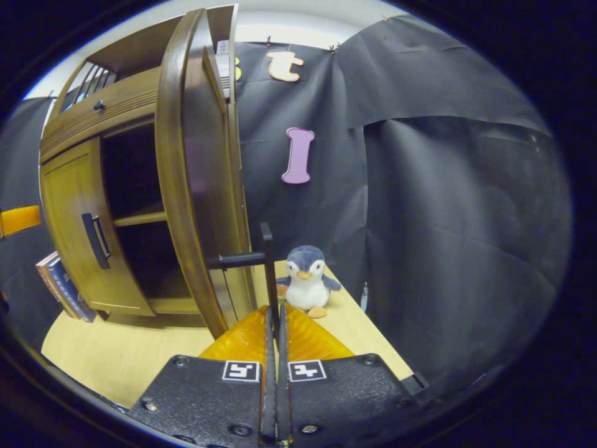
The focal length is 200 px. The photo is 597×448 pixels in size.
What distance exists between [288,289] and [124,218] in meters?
0.481

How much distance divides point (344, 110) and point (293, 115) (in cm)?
29.7

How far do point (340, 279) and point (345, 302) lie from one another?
62.3cm

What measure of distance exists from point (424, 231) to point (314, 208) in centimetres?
60.7

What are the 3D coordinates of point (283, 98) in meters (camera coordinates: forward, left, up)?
(0.812, 0.049, 0.716)

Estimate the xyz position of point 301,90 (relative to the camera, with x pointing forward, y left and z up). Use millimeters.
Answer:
(819, -42, 785)

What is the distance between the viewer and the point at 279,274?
781 millimetres

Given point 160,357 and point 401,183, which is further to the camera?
point 401,183

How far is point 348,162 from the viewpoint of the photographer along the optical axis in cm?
99.2

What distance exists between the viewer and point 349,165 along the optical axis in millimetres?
998

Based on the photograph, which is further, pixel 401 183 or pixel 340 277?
pixel 340 277

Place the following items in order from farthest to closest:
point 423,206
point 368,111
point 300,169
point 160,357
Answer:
point 300,169 > point 368,111 > point 423,206 > point 160,357

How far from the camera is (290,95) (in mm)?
816

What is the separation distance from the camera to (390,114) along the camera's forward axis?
56.9cm

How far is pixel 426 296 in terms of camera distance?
0.523 meters

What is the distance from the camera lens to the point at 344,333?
0.441 metres

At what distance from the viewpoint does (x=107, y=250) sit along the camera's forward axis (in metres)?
0.277

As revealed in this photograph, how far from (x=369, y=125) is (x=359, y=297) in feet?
3.651

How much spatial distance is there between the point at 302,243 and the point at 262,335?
101.7cm

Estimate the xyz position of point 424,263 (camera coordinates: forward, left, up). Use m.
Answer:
(0.551, -0.419, -0.141)

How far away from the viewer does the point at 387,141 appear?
650 millimetres

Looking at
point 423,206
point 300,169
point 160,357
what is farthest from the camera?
point 300,169

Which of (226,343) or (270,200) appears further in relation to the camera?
(270,200)
